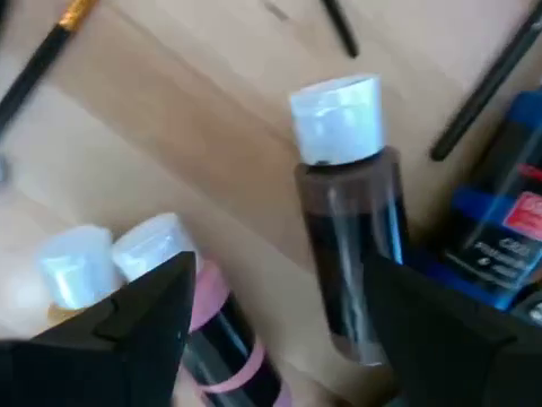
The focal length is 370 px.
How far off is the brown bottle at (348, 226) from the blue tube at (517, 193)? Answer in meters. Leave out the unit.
0.055
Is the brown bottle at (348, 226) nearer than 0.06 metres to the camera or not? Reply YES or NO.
NO
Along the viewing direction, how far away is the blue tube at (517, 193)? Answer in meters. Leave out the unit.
0.121
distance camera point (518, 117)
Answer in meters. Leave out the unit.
0.122
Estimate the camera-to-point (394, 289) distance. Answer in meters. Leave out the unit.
0.090
